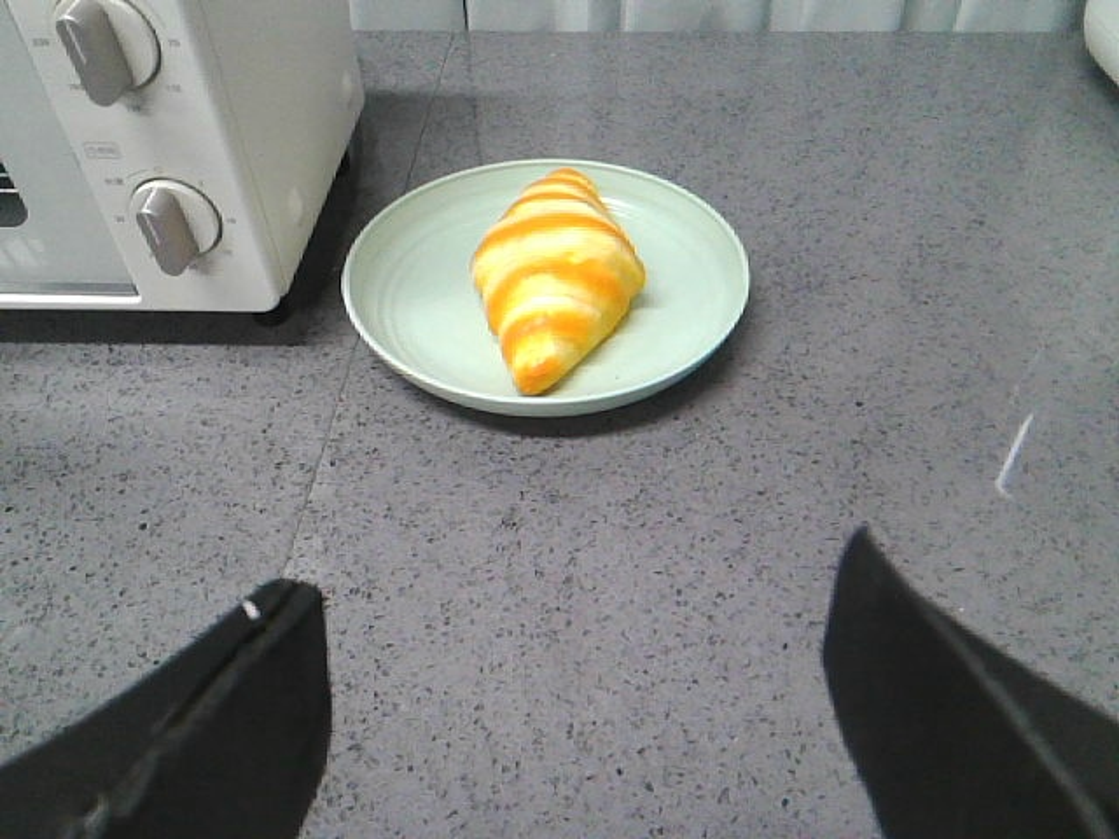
In camera terms, the target is the bread located at (556, 270): what left/right, up/down and forward/back move should the plate located at (413, 305) make to get there? Use cm. No need to be exact.
Right 7 cm, up 1 cm, back 5 cm.
With fingers that open to 14 cm, is the bread too wide for the gripper to close around it? (Y/N)
N.
